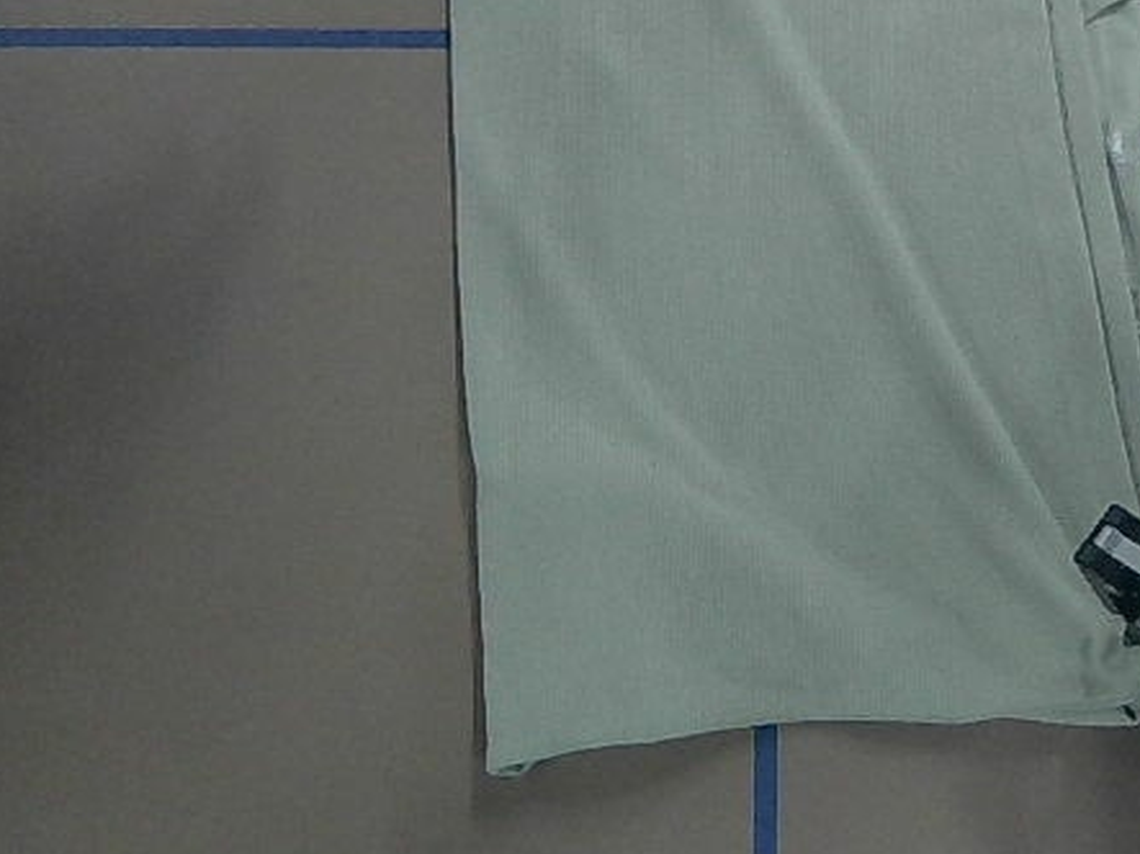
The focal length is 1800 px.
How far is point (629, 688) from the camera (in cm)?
75.4
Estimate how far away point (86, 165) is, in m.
0.868
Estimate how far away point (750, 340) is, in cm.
82.9
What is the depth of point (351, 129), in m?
0.885
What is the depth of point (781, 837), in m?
0.764
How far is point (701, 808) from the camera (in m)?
0.767
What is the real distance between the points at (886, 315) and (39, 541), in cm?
39.4
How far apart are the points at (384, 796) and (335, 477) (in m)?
0.144
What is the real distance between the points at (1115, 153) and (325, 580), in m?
0.416
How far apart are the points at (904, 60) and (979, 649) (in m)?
0.293
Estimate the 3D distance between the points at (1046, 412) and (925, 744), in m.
0.159
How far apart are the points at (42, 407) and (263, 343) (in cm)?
10.2
